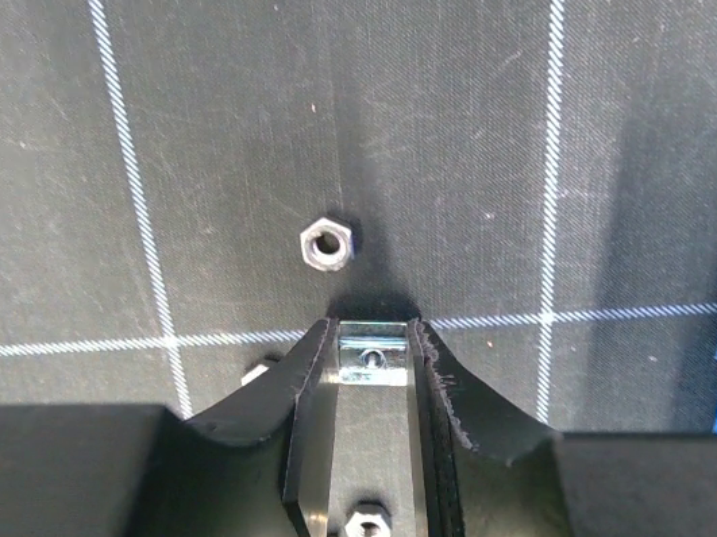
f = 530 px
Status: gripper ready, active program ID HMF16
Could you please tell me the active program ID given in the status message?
It is HMF16.
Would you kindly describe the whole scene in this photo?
A dark gripper reaches in from the bottom of the view over a dark, woven-looking surface marked with pale crossing lines. Small metal parts, including a hexagonal nut, lie on the surface, and a shiny metal piece with a hole sits between the jaws.
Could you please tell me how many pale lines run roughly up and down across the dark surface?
Two pale lines run roughly up and down the surface.
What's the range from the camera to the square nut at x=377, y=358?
~5.8 inches.
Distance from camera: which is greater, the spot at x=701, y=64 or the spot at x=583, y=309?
The spot at x=583, y=309.
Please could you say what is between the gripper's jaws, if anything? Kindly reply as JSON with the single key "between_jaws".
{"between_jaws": "small shiny metal block-shaped piece with a round hole"}
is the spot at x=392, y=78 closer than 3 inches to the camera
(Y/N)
N.
